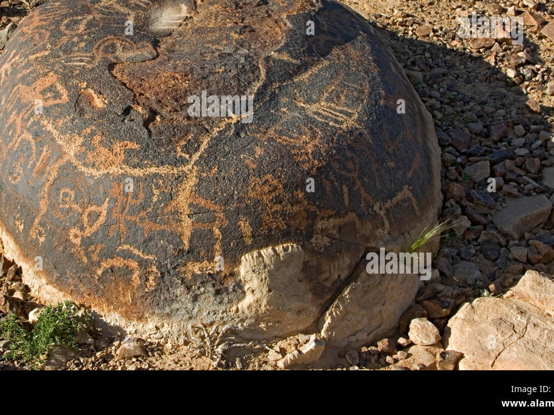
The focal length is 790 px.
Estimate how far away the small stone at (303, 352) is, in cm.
380.9
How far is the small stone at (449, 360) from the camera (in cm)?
385.0
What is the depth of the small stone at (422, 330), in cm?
398.8
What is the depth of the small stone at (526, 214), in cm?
473.0
